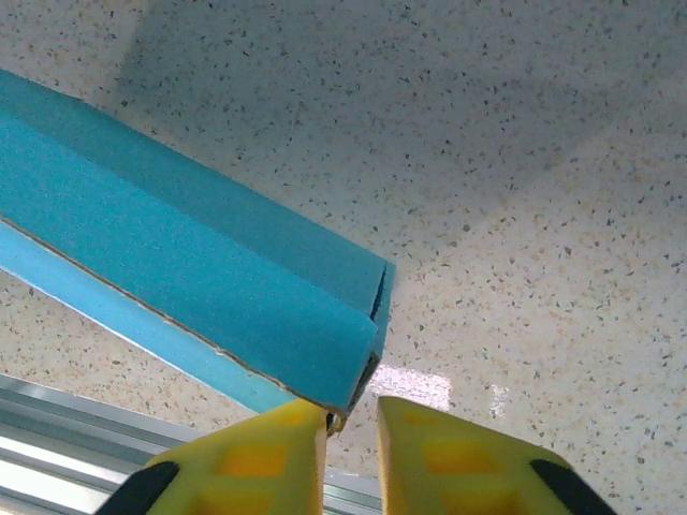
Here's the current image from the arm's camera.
Operator: does the surface at (x=563, y=409) exceed 40 centimetres in distance from the camera
Answer in JSON.
Robot: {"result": false}
Operator: does the surface at (x=19, y=464) exceed 20 centimetres in distance from the camera
Answer in JSON.
Robot: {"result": true}
Operator: does the surface at (x=454, y=82) exceed 46 centimetres in distance from the camera
Answer in JSON.
Robot: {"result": false}
Operator: does the surface at (x=522, y=426) exceed 12 centimetres in distance from the camera
Answer in JSON.
Robot: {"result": true}
Operator: does the surface at (x=156, y=306) exceed 20 centimetres in distance from the camera
Answer in JSON.
Robot: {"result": false}
